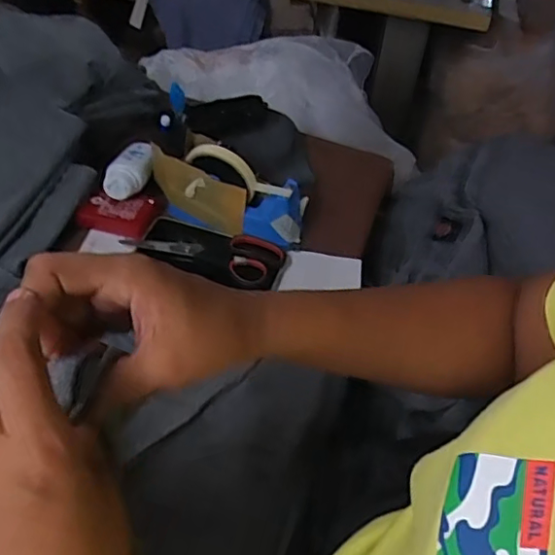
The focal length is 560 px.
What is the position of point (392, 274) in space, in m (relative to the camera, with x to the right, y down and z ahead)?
(0.142, -0.004, 0.685)

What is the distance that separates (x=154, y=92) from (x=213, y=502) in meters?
0.55

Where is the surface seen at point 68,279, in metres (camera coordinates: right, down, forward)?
(-0.092, 0.001, 0.252)

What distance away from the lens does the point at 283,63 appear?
956 mm

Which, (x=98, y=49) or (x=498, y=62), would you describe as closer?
(x=98, y=49)

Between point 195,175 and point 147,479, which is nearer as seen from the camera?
point 147,479

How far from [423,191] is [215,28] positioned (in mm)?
1341

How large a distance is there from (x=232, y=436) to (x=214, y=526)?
0.236 ft

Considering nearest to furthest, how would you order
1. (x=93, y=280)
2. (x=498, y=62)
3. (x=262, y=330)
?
(x=93, y=280) → (x=262, y=330) → (x=498, y=62)

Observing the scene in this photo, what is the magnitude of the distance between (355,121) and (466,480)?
0.79 metres

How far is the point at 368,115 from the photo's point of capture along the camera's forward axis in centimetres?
95.3

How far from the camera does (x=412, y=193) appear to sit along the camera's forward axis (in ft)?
2.63

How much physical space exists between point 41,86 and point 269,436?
20.46 inches

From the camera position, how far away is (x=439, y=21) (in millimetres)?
1292

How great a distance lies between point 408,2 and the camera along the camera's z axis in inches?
49.82

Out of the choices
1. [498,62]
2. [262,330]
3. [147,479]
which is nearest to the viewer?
[262,330]

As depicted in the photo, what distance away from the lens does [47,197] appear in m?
0.64

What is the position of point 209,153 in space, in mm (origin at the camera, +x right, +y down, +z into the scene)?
(-75, -139, 619)

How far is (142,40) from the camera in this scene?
6.300ft

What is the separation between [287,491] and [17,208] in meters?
0.40

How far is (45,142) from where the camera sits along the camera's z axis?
0.64 meters

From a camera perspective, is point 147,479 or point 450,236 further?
point 450,236

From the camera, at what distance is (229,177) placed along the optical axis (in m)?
0.63
